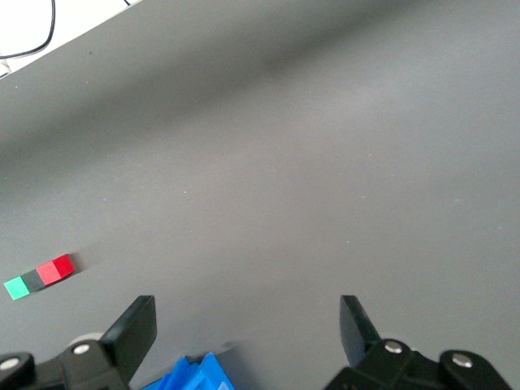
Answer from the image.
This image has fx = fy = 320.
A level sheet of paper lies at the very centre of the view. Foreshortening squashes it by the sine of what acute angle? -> 81°
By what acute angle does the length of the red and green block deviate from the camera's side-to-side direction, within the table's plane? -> 26°
